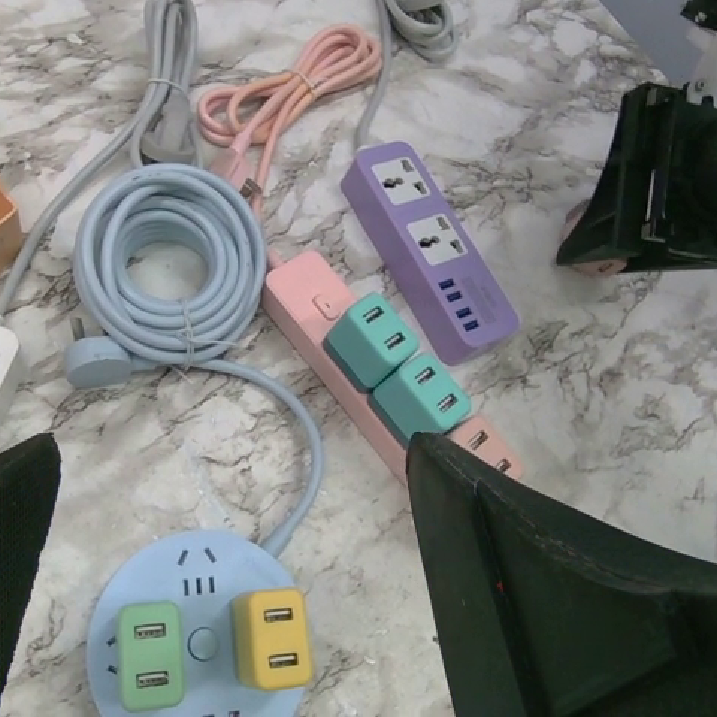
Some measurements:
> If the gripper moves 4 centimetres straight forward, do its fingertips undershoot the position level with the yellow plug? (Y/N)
N
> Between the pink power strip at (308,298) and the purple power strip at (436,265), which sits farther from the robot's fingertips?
the purple power strip
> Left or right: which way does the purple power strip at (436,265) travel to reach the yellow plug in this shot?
left
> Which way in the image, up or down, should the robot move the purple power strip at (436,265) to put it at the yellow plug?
down
